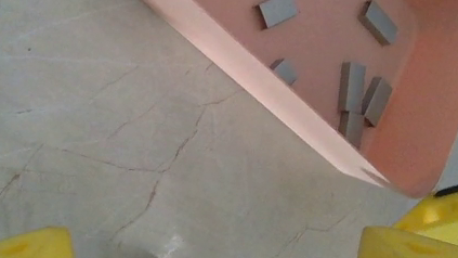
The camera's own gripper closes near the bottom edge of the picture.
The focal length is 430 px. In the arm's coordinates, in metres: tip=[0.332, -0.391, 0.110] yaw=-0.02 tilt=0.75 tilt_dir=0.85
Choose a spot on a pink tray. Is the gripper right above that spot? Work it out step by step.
Pink tray: at (230, 60)
Where the gripper would land: (101, 197)
Error right in the image: about 0.046 m
Error up in the image: about 0.054 m
Image right, in the arm's axes = (cos(yaw), sin(yaw)) = (cos(-0.02), sin(-0.02)) = (1.000, -0.020)
Image up, in the arm's axes = (-sin(yaw), cos(yaw)) = (0.020, 1.000)
Move = error right * image right + error up * image up = 0.046 * (1.000, -0.020) + 0.054 * (0.020, 1.000) = (0.047, 0.053) m
New position = tip + move = (0.332, -0.391) + (0.047, 0.053) = (0.379, -0.338) m
Distance to move = sqrt(0.047^2 + 0.053^2) = 0.071 m
Lined up (within 0.02 m)? 0.071 >= 0.02, so no
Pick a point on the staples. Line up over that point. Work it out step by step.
Staples: at (278, 9)
Where the gripper would land: (101, 197)
Error right in the image: about 0.083 m
Error up in the image: about 0.084 m
Image right, in the arm's axes = (cos(yaw), sin(yaw)) = (cos(-0.02), sin(-0.02)) = (1.000, -0.020)
Image up, in the arm's axes = (-sin(yaw), cos(yaw)) = (0.020, 1.000)
Move = error right * image right + error up * image up = 0.083 * (1.000, -0.020) + 0.084 * (0.020, 1.000) = (0.085, 0.082) m
New position = tip + move = (0.332, -0.391) + (0.085, 0.082) = (0.417, -0.309) m
Distance to move = sqrt(0.085^2 + 0.082^2) = 0.118 m
Lined up before the move (within 0.02 m)? 0.118 >= 0.02, so no
